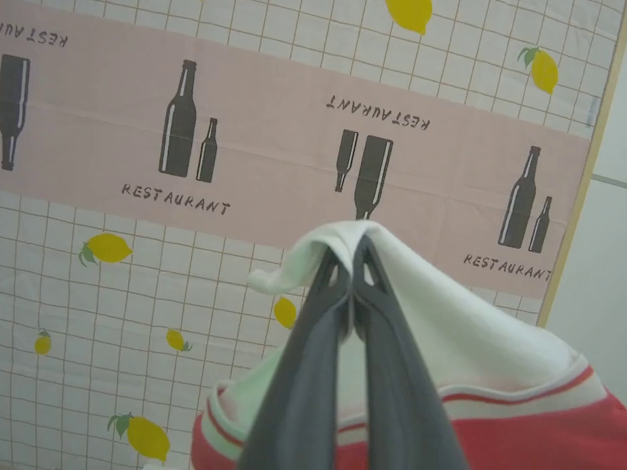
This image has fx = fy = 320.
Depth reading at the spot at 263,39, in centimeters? In camera coordinates, the spot at 263,39 has a depth of 49.5 cm.
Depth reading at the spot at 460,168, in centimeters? In camera coordinates, the spot at 460,168 has a depth of 53.0 cm.
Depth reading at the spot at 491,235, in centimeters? In camera coordinates, the spot at 491,235 has a depth of 54.9 cm.
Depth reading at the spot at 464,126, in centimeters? In camera coordinates, the spot at 464,126 has a depth of 51.8 cm.
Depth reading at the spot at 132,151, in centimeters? In camera coordinates, the spot at 132,151 has a depth of 52.4 cm.
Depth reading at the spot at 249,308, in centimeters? In camera coordinates, the spot at 249,308 has a depth of 57.0 cm.
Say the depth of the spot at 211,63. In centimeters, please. In camera coordinates, the spot at 211,63 has a depth of 50.0 cm.
